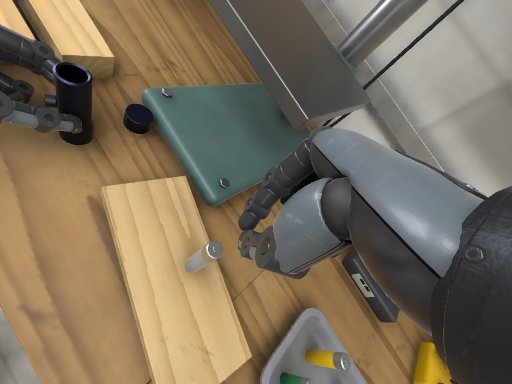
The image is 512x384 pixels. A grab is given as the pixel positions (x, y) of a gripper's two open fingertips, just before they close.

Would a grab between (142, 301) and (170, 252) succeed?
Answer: No

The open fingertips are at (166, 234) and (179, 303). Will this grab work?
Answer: No

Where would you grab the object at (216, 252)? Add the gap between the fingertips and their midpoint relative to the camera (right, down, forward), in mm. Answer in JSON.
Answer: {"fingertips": [[194, 239], [211, 274]], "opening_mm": 41, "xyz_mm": [-56, 68, 241]}

